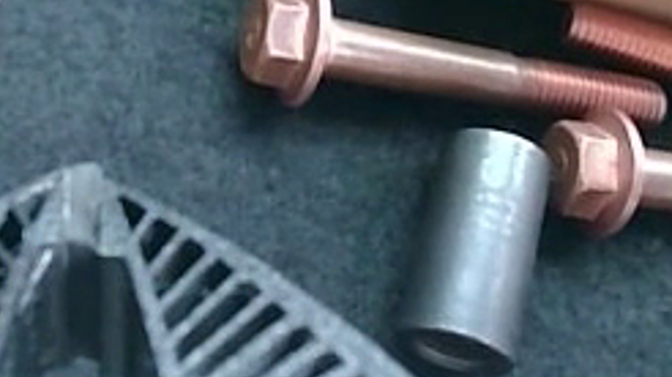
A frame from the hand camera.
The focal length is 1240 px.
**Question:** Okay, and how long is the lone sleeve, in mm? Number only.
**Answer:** 35

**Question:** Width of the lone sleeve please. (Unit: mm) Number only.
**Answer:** 17

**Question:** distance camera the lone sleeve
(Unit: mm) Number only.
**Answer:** 176

